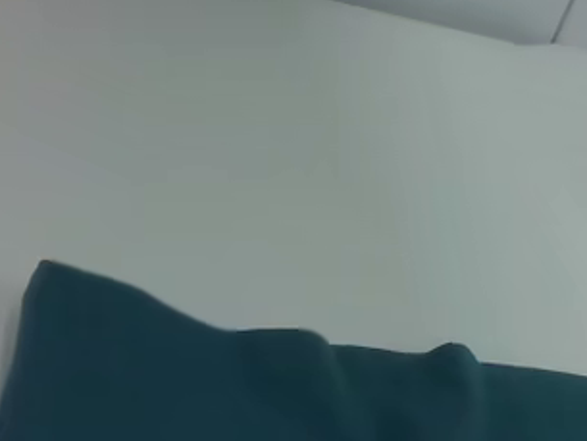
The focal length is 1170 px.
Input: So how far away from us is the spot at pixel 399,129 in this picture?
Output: 67.3 cm
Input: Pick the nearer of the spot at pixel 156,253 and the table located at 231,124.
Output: the spot at pixel 156,253
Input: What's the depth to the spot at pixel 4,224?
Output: 46.8 cm
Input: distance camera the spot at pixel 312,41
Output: 75.0 cm
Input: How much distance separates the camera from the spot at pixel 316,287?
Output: 50.1 cm
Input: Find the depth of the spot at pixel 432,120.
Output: 70.0 cm
